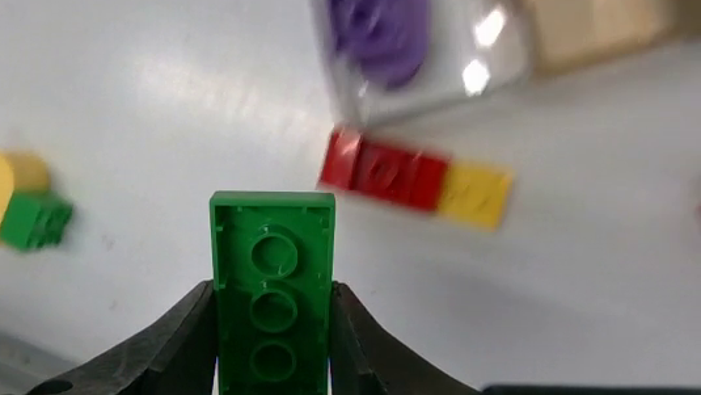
Q1. How wide does the yellow brick @ (474, 192) measure, in centimeters? A rough figure will do.
A1. Approximately 3 cm

Q2. How far do you reckon the yellow brick @ (474, 192) is from the green lego @ (271, 238), in centimeters? A rough figure will do.
A2. Approximately 18 cm

Q3. How far from the camera would you say the yellow brick @ (474, 192) is, in centimeters? A rough figure will do.
A3. Approximately 27 cm

